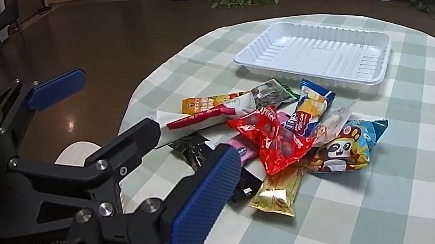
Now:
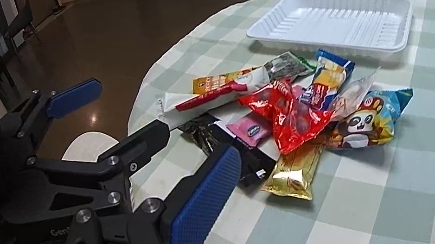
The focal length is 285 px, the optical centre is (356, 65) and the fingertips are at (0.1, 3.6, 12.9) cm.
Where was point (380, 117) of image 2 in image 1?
[357, 144]
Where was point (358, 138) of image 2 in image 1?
[337, 163]
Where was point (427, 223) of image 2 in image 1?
[399, 240]
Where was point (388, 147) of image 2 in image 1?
[364, 171]
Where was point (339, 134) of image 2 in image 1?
[320, 158]
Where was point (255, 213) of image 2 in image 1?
[242, 227]
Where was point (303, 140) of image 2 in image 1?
[287, 163]
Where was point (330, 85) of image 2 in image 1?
[313, 113]
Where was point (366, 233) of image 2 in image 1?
out of view
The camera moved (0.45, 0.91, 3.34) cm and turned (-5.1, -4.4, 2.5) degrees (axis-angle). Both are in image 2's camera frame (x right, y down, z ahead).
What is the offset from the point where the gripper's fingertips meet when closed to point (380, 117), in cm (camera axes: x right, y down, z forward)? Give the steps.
Same point in image 1: (357, 144)
Lens distortion: small
With the camera's turn undone = (357, 144) rotated by (5.1, 4.4, -2.5) degrees = (382, 117)
Disparity in x = 382 − 380 = 2 px, too small to triangulate
Estimated depth ≈ 28.8 cm
Right of the camera = (x − centre x) × depth / focal length = (380 − 356) × 28.8 / 285 = 2.4 cm
Down from the camera = (y − centre y) × depth / focal length = (117 − 65) × 28.8 / 285 = 5.3 cm
From the fingertips = (right, down, depth) − fingertips = (2.4, 5.3, 28.8) − (0.1, 3.6, 12.9) = (2.3, 1.7, 15.9) cm
Would closing now pinch that exact spot? no
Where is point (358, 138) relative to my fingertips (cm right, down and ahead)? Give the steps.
Same point in image 1: (337, 163)
Lens distortion: small
With the camera's turn undone = (337, 163) rotated by (5.1, 4.4, -2.5) degrees = (363, 136)
Disparity in x = 363 − 358 = 5 px, too small to triangulate
Estimated depth ≈ 28.8 cm
Right of the camera ≈ 0.2 cm
Down from the camera ≈ 7.6 cm
From the fingertips = (right, down, depth) − fingertips = (0.2, 7.6, 28.8) − (0.1, 3.6, 12.9) = (0.1, 4.0, 15.9) cm
Would closing now pinch that exact spot? no
